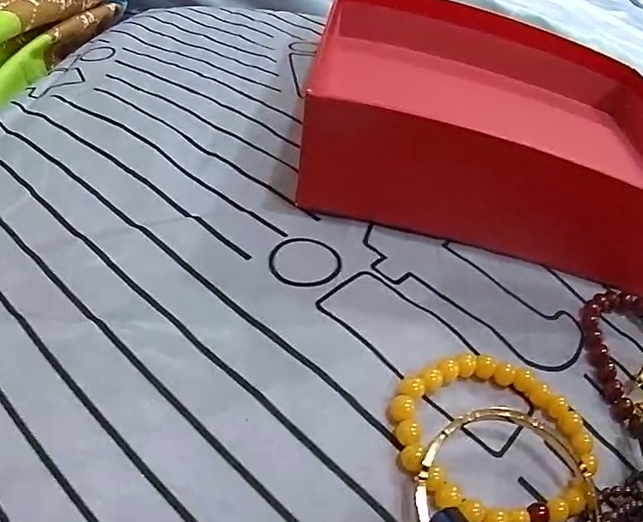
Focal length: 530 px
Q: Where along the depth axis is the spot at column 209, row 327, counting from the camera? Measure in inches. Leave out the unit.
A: 6.2
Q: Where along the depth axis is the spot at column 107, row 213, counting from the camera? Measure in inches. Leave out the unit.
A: 7.5
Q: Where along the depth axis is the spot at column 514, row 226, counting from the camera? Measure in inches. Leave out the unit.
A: 7.8
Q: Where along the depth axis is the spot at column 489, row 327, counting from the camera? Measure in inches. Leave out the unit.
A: 7.0
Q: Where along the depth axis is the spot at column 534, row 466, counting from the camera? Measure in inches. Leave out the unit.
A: 5.6
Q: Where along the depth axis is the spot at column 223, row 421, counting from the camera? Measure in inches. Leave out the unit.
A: 5.3
